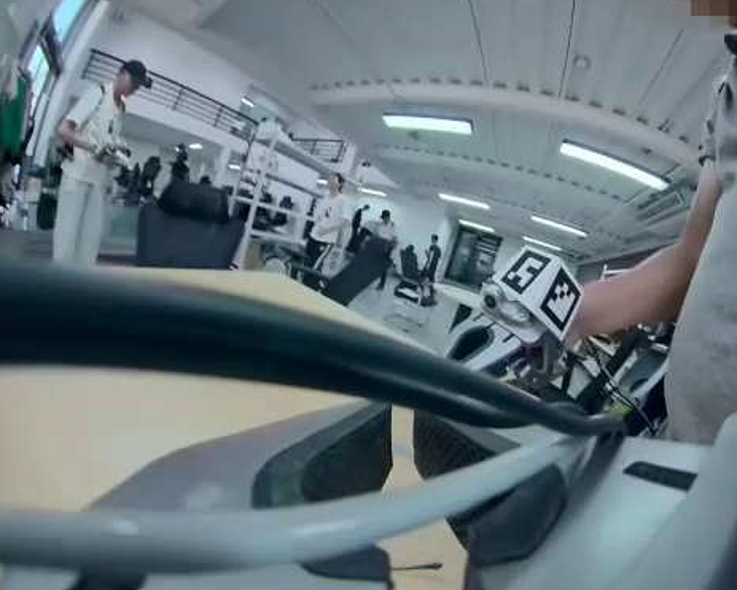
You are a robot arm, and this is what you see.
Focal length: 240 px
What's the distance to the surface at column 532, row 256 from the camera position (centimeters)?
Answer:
It's about 22.7cm away.
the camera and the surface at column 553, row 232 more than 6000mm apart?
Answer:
no
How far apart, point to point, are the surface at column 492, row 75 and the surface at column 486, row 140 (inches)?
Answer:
approx 54.1in
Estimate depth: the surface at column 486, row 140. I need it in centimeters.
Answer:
I'd say 283.5cm.
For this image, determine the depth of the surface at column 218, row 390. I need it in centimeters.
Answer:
Roughly 30.8cm.
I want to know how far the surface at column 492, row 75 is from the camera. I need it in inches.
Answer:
62.2in, roughly.
